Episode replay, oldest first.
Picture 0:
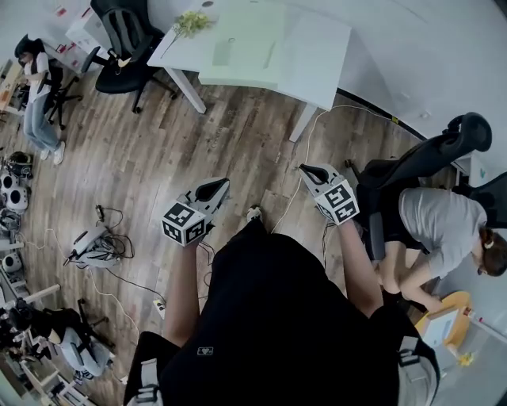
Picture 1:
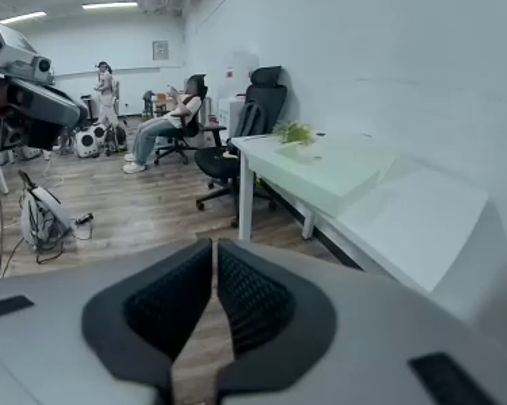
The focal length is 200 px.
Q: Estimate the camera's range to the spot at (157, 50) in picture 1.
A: 12.8 feet
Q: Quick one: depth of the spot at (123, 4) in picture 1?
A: 7.9 feet
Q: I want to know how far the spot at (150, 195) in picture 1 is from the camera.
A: 6.0 feet
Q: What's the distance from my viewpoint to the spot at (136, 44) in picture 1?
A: 11.6 feet
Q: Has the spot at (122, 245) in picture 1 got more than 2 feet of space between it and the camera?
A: yes
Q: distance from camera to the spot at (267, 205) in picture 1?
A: 6.0 feet
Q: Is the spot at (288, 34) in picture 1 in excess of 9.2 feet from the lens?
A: no
